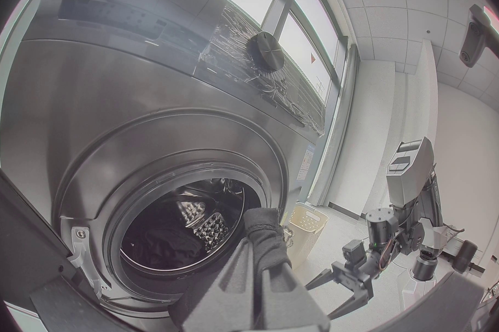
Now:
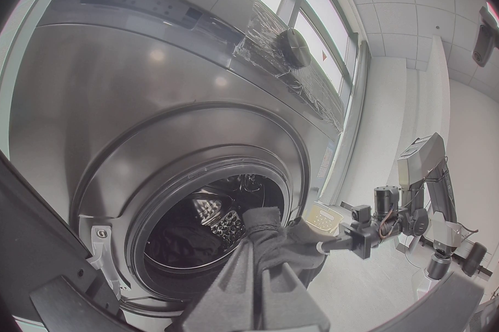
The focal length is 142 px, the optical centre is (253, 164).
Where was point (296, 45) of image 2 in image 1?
[268, 49]
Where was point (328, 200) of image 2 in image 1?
[316, 201]
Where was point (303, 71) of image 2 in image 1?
[276, 75]
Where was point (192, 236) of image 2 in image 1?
[174, 238]
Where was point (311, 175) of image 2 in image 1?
[290, 178]
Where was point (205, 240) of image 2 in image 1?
[186, 242]
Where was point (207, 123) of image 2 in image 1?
[173, 130]
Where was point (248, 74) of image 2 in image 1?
[215, 80]
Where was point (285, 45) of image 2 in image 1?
[256, 49]
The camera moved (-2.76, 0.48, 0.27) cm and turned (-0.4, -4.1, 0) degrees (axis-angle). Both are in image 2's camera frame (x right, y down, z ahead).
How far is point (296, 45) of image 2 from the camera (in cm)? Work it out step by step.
Same point in image 1: (268, 49)
Lens distortion: too large to triangulate
Estimated depth ≈ 15.8 cm
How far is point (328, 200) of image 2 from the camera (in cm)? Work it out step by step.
Same point in image 1: (316, 201)
Lens distortion: too large to triangulate
Estimated depth ≈ 201.4 cm
